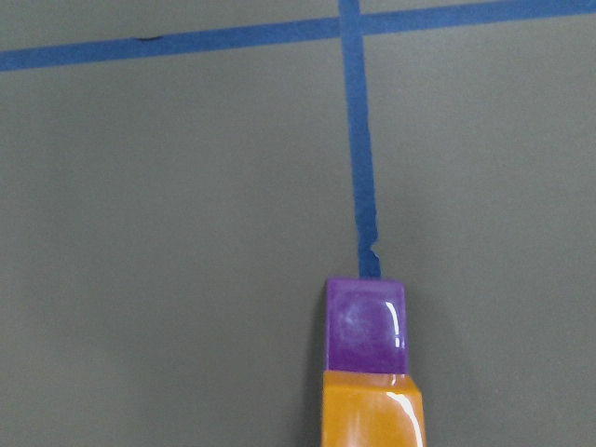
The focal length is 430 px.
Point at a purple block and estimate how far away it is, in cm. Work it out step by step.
Location: (367, 332)
Endpoints: (327, 325), (405, 326)
Apparent size = √((405 − 327)² + (326 − 325)²) = 78 px
Physical size ≈ 3.0 cm
Depth = focal length × physical size ÷ apparent size = 430 × 3.0 ÷ 78 = 16.5 cm
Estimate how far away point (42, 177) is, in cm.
20.9
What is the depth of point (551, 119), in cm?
19.7
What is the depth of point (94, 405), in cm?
20.1
